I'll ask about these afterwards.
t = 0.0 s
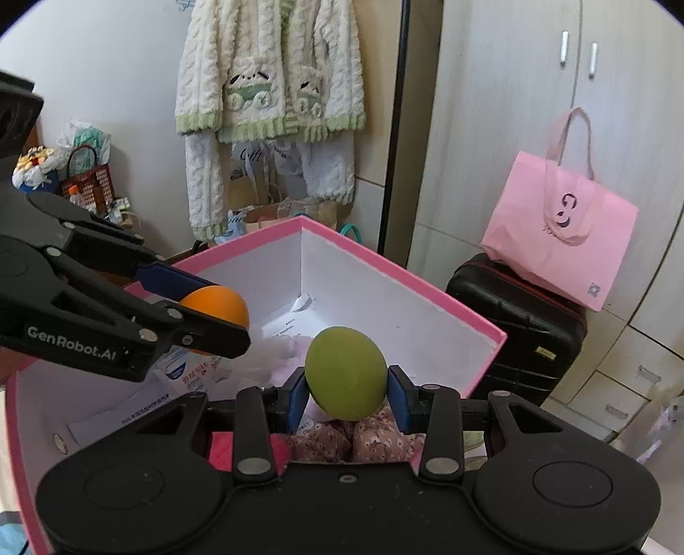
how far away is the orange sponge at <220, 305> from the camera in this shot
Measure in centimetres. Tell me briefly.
Somewhere near 15.9 cm.

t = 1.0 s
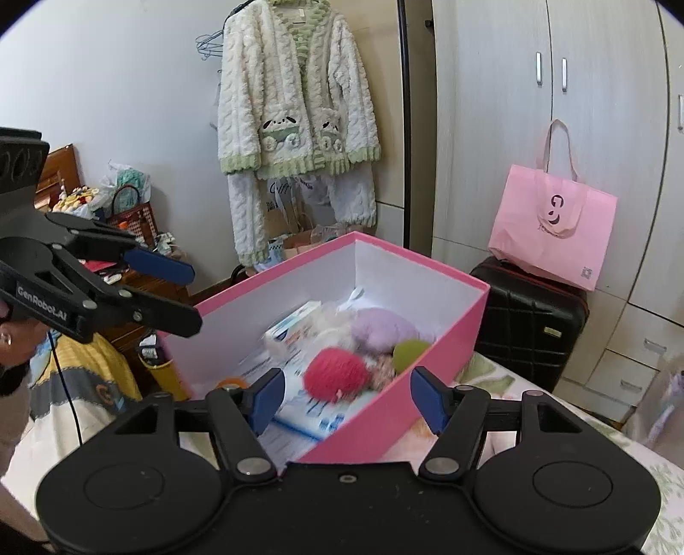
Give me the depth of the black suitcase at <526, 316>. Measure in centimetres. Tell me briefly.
Looks like 70.9 cm.

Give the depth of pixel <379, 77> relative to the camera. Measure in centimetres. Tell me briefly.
Somewhere near 94.1 cm.

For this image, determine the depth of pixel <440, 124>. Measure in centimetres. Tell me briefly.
It's 82.6 cm away.

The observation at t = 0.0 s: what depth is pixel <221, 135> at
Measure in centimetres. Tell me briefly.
About 71.7 cm.

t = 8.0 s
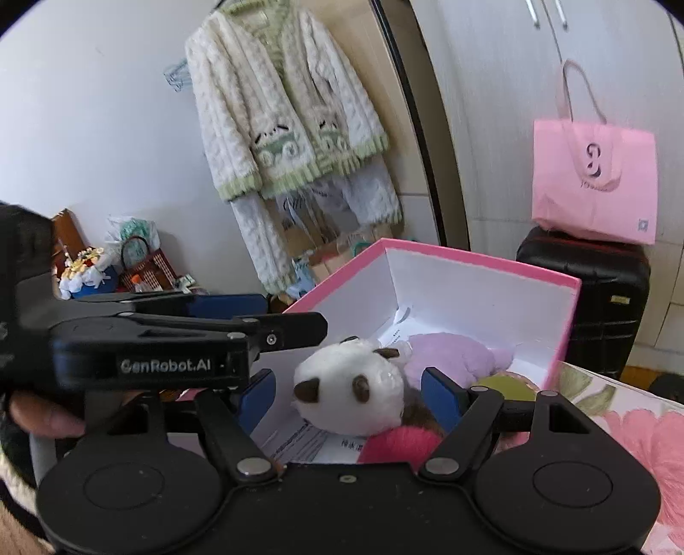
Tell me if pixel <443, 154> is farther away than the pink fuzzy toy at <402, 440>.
yes

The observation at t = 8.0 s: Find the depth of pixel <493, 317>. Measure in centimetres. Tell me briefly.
The depth is 27.4 cm.

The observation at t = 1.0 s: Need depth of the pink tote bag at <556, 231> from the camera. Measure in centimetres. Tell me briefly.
The pink tote bag at <556, 231> sits about 65.6 cm away.

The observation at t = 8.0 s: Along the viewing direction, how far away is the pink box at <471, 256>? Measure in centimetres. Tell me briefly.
Maybe 25.7 cm.

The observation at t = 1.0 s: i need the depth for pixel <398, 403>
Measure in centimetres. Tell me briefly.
About 23.9 cm.

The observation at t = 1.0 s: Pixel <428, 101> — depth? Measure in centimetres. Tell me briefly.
Its depth is about 99.8 cm.

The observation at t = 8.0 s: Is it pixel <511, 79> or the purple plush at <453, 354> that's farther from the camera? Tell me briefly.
Pixel <511, 79> is more distant.

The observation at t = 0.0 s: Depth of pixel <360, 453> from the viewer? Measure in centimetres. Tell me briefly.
Maybe 19.1 cm.

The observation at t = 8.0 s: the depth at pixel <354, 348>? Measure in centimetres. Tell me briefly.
About 23.1 cm from the camera.

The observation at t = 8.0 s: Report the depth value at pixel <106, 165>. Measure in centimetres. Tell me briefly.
Close to 92.4 cm.

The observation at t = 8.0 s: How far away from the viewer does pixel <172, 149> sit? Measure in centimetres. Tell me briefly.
Roughly 109.3 cm.

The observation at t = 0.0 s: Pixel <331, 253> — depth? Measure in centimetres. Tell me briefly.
Depth: 27.2 cm.

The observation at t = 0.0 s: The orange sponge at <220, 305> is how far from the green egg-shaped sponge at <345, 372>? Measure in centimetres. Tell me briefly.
It comes to 7.9 cm.

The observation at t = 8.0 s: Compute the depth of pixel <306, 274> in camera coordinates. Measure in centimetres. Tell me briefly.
123.4 cm or so.

